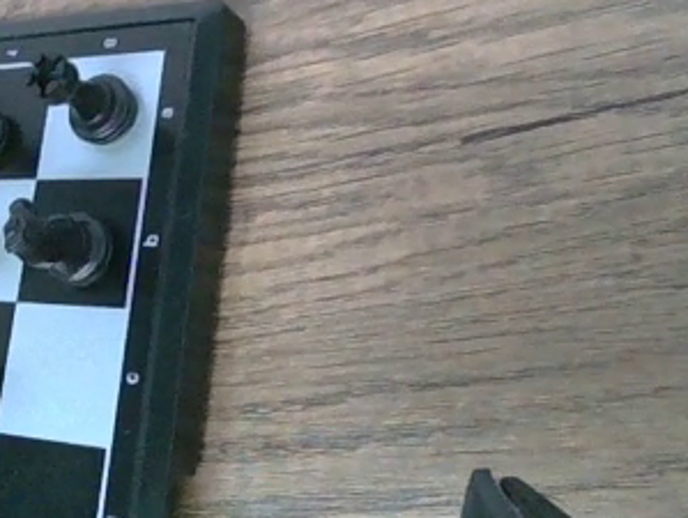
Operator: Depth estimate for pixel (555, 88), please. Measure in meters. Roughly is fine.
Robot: 0.20
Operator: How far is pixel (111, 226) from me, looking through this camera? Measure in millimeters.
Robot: 211
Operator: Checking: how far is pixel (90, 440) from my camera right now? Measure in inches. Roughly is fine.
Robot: 8
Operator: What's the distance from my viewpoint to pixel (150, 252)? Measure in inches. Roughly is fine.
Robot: 8
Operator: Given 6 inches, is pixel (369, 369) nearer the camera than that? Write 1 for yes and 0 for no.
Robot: 0
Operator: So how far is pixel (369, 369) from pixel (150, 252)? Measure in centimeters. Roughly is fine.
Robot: 6
